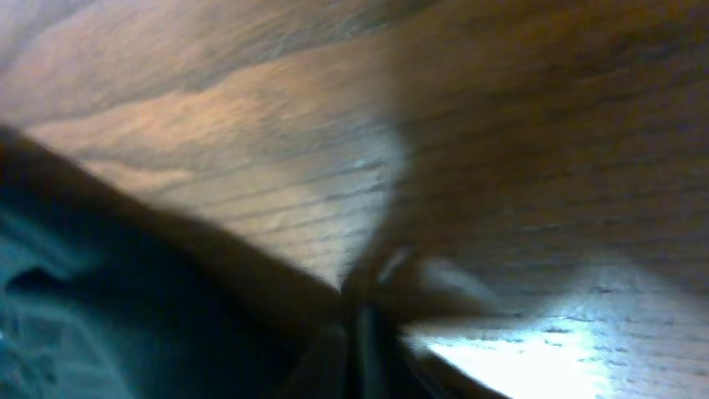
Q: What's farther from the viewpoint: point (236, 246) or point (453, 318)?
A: point (236, 246)
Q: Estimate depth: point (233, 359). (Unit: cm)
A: 11 cm
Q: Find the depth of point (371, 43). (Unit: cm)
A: 6 cm
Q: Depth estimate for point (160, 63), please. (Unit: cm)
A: 9 cm
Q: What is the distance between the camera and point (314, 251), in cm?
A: 9 cm
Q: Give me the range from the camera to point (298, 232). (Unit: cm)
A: 9 cm
